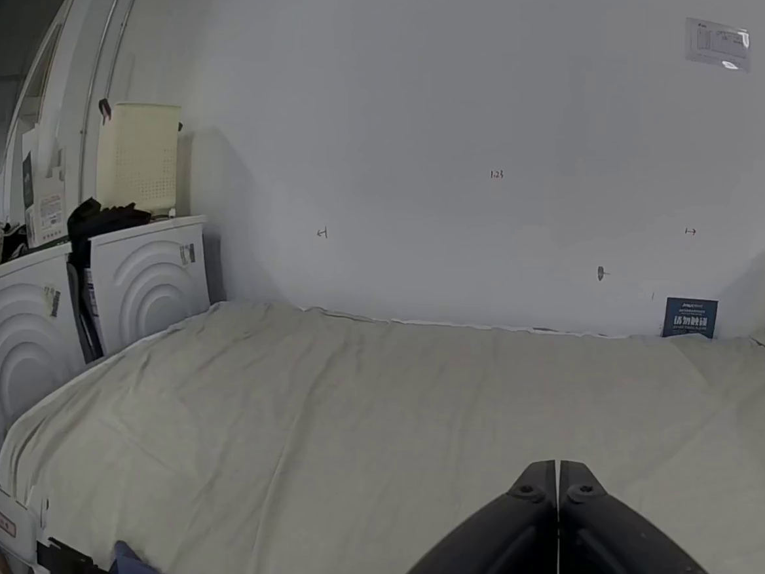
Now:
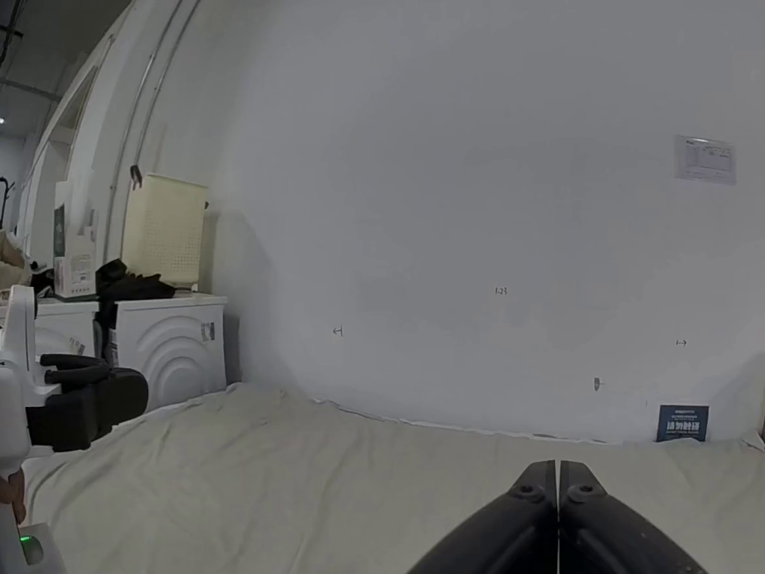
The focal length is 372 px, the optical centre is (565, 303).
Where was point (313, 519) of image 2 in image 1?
[295, 429]
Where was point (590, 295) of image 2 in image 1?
[593, 178]
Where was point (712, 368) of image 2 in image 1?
[722, 262]
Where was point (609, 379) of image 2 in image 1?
[613, 269]
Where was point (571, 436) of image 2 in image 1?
[573, 330]
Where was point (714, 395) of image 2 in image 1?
[723, 289]
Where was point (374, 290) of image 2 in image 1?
[359, 185]
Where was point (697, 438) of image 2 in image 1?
[705, 334]
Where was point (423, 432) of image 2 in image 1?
[415, 330]
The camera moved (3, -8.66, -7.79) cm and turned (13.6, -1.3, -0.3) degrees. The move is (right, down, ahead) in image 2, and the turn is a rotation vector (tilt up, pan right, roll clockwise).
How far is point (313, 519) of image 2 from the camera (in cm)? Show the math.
In image 1: (295, 429)
Lens distortion: too large to triangulate
Estimated depth ~ 52.3 cm
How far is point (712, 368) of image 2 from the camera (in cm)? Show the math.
In image 1: (722, 262)
Lens distortion: too large to triangulate
Estimated depth ~ 120.8 cm
